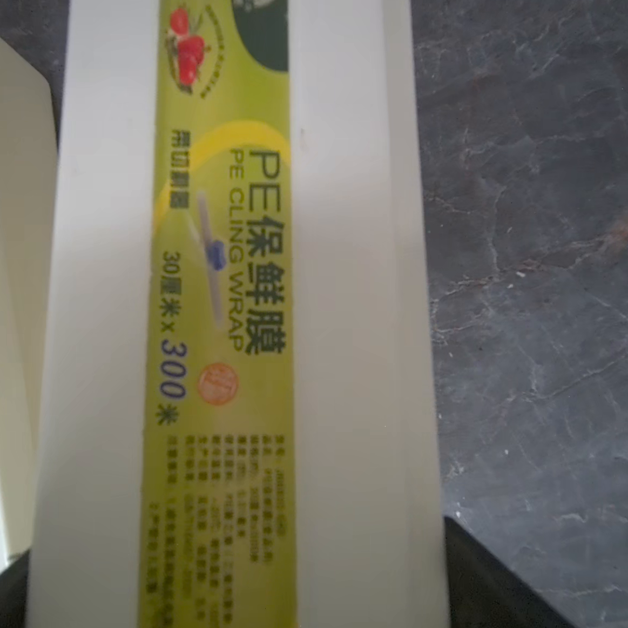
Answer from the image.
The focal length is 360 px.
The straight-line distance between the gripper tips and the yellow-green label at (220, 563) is 31 mm.
